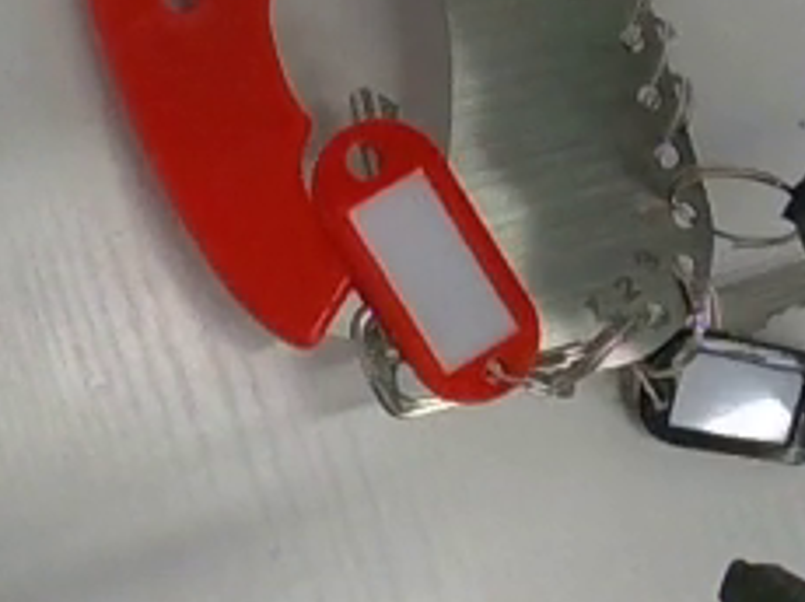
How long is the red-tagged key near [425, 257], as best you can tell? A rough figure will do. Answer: 0.05 meters
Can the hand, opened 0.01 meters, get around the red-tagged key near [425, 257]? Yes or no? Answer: no
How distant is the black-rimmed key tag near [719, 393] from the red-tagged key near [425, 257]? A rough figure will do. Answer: 0.07 meters
